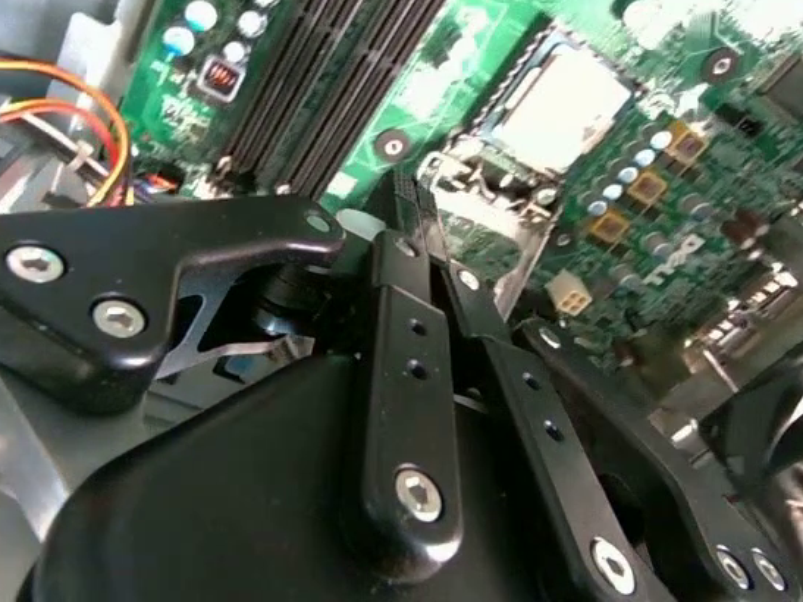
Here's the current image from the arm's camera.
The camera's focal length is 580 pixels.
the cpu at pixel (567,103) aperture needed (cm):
3.8
